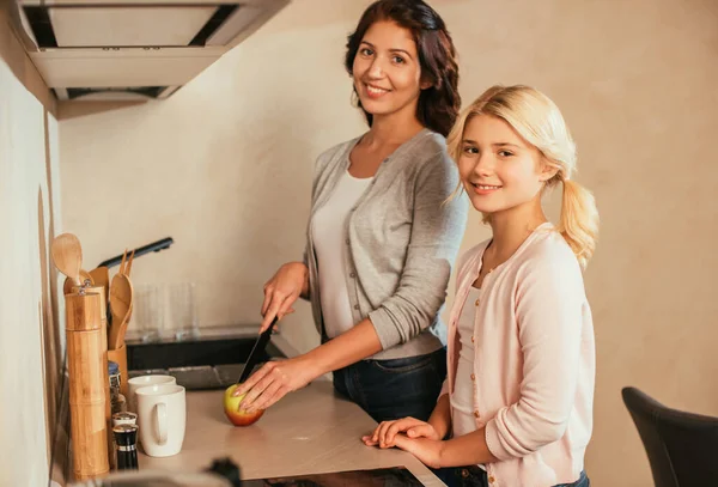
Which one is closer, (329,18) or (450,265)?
(450,265)

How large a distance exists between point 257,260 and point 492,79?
0.86 meters

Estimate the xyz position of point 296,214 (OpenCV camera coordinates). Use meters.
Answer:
(-0.18, -0.08, 2.43)

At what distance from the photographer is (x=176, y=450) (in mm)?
1325

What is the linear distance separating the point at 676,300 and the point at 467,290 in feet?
4.70

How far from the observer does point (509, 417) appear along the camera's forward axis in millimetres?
1293

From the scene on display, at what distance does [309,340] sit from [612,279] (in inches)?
37.5

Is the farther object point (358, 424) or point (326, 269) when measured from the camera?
point (326, 269)

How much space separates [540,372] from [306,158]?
130 centimetres

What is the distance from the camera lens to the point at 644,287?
264cm

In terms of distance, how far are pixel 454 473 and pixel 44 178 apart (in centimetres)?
86

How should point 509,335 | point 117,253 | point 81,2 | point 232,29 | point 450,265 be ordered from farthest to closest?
point 117,253
point 450,265
point 509,335
point 232,29
point 81,2

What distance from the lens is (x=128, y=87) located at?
212cm

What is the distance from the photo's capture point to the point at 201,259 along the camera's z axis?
2367mm

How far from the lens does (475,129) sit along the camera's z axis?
4.63 ft

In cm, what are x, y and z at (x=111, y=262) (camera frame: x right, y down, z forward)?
(-64, 5, 220)

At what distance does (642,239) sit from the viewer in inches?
103

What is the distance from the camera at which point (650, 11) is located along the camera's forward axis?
2.56 m

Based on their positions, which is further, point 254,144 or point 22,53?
point 254,144

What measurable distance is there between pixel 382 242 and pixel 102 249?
0.95m

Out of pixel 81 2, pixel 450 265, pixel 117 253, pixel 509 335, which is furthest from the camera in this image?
pixel 117 253

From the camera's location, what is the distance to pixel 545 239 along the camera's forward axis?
135 cm

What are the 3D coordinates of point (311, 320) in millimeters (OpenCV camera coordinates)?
(-139, 225, 2500)
